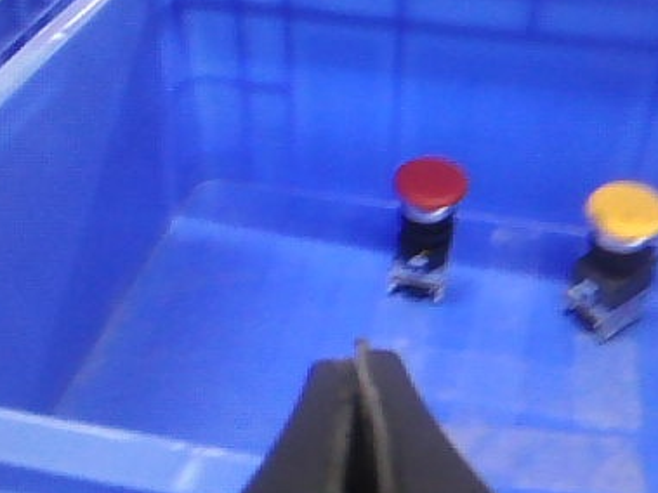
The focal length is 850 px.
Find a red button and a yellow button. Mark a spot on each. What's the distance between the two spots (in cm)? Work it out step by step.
Red button: at (433, 184), depth ≈ 43.9 cm
Yellow button: at (629, 210), depth ≈ 41.8 cm
Difference across the image ≈ 9.4 cm
Depth difference = 43.9 - 41.8 = 2.1 cm
Total distance = √(difference across the image² + depth difference²) = √(9.4² + 2.1²) = 9.6 cm
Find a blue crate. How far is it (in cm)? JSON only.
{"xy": [58, 328], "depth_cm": 41.0}
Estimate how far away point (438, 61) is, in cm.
47.2
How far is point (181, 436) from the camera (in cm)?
40.9
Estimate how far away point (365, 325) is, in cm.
46.7
